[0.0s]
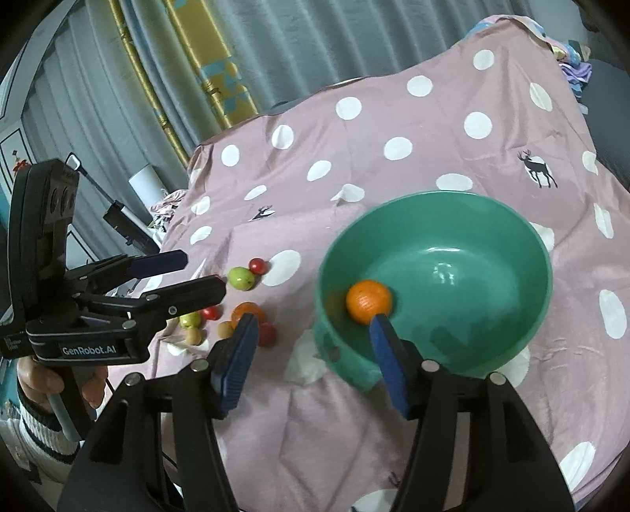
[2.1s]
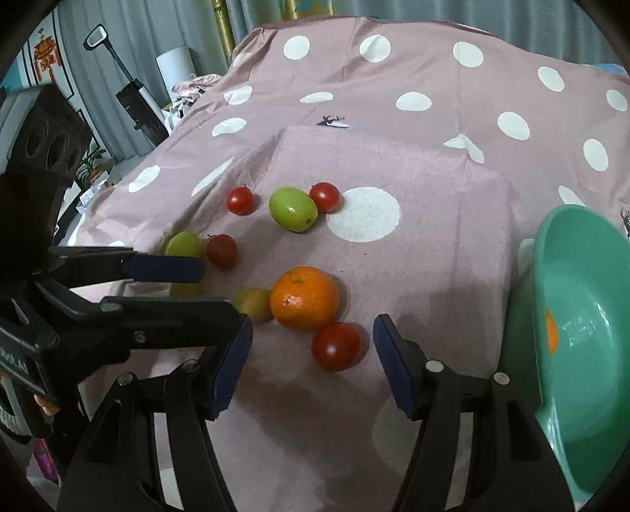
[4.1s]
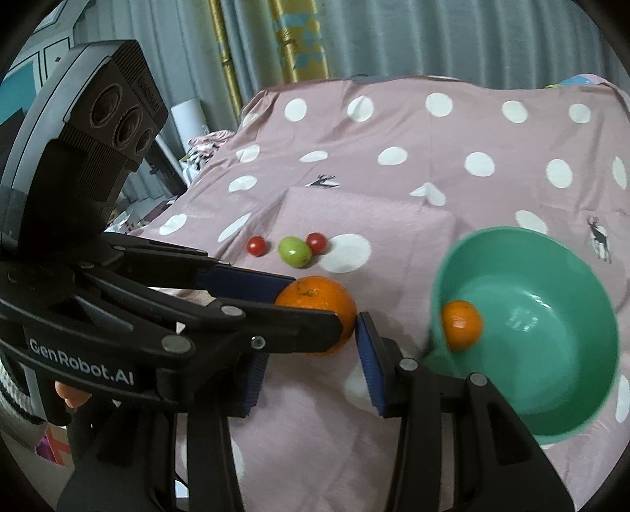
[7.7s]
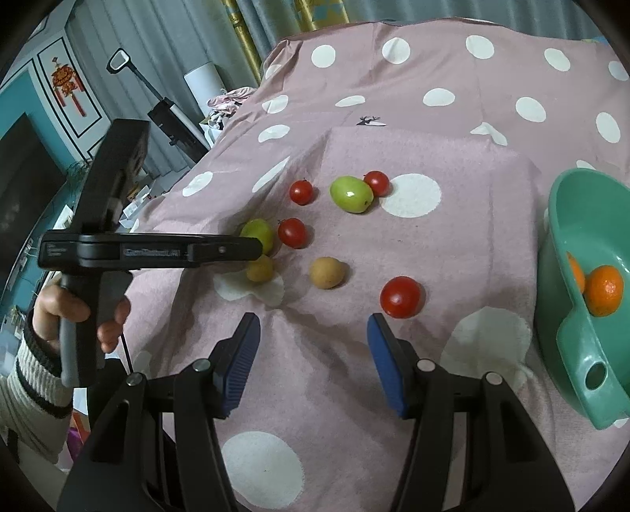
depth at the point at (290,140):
39.8 cm
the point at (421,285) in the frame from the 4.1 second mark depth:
22.3 cm
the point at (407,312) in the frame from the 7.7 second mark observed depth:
15.2 cm
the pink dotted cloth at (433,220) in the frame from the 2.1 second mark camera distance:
19.3 cm
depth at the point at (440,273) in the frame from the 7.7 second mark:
17.0 cm
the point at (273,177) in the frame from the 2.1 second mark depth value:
26.3 cm
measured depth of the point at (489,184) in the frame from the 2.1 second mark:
18.8 cm
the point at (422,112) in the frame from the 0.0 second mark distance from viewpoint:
45.4 cm
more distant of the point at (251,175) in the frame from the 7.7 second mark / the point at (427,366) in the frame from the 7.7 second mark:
The point at (251,175) in the frame from the 7.7 second mark
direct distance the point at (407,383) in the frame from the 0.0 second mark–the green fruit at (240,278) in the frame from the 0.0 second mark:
31.7 cm
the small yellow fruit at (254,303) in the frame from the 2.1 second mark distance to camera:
15.7 cm
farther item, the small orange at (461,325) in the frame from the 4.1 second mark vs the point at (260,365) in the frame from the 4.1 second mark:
The small orange at (461,325) in the frame from the 4.1 second mark
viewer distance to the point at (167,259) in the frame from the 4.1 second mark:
11.0 cm
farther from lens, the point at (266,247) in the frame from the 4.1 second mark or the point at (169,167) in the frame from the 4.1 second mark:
The point at (169,167) in the frame from the 4.1 second mark
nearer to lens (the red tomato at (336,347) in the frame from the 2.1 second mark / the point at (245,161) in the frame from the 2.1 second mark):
The red tomato at (336,347) in the frame from the 2.1 second mark
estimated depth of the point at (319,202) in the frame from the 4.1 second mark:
38.0 cm
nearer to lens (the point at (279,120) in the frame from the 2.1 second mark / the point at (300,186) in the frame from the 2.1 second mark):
The point at (300,186) in the frame from the 2.1 second mark
